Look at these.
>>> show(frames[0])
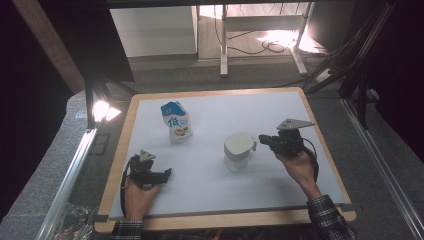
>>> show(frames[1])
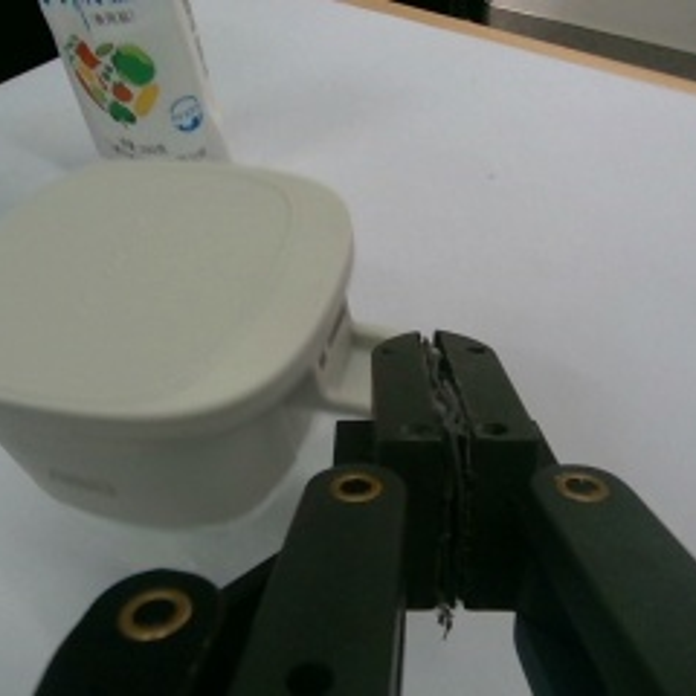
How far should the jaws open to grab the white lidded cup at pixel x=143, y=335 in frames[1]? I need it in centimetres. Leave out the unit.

9.2

